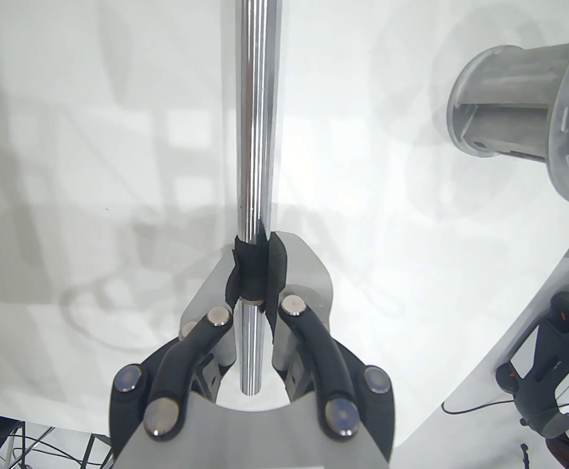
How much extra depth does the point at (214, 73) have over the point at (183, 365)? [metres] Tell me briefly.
Close to 0.034 m.
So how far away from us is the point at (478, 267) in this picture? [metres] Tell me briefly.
0.154 m.
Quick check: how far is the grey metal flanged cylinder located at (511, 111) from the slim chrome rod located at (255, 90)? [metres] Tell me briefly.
About 0.096 m, straight-line.
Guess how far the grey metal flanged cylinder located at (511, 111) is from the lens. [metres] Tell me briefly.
Looks like 0.091 m.
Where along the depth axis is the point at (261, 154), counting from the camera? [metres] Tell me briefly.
Approximately 0.088 m.
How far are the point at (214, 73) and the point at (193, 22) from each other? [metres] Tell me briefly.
Looks like 0.019 m.
